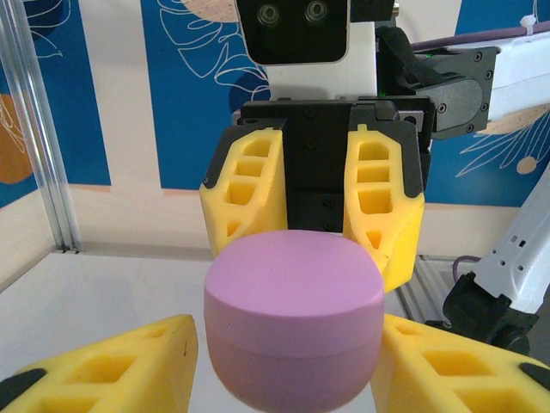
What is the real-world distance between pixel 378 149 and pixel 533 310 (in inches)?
14.46

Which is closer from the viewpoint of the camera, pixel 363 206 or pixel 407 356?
pixel 407 356

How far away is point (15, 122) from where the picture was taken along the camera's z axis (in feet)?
2.082

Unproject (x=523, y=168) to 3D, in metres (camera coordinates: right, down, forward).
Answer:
(0.479, -0.070, 0.647)

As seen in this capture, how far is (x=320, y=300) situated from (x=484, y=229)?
2.524 feet

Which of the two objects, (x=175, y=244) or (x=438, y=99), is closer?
(x=438, y=99)

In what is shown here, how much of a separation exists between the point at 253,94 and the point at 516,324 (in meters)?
0.526

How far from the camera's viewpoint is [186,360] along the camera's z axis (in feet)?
0.275

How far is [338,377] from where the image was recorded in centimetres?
6.8

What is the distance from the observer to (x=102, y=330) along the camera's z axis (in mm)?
520

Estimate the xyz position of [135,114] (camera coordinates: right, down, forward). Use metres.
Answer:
(-0.276, -0.178, 0.661)

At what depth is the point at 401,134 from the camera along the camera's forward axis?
0.416 feet

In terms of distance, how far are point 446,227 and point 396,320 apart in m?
0.709

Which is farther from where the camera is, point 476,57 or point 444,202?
point 444,202

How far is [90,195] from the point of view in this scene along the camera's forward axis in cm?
74.0

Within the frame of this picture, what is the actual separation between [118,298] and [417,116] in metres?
0.590

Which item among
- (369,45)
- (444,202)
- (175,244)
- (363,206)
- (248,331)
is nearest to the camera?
(248,331)

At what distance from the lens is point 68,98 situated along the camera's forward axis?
657 mm

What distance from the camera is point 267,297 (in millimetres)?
70

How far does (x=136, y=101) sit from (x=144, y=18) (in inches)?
5.77

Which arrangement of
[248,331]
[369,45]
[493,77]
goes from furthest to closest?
[493,77] → [369,45] → [248,331]

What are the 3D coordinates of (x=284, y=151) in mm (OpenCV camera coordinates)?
(4, -24, 150)

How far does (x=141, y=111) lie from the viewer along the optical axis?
658 millimetres
